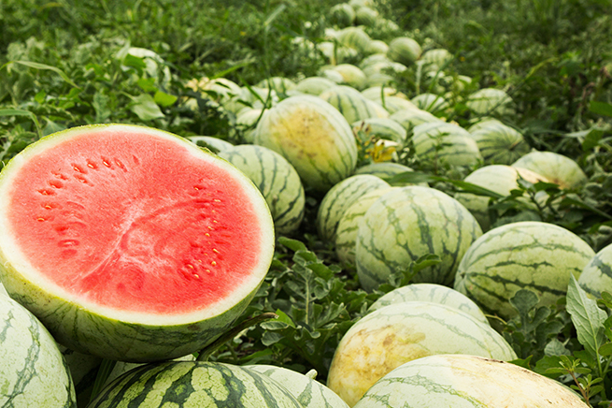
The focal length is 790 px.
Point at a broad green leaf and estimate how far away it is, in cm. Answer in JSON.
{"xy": [585, 316], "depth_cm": 110.5}
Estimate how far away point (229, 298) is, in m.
0.916
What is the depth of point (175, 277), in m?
0.919
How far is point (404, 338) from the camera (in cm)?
120.0
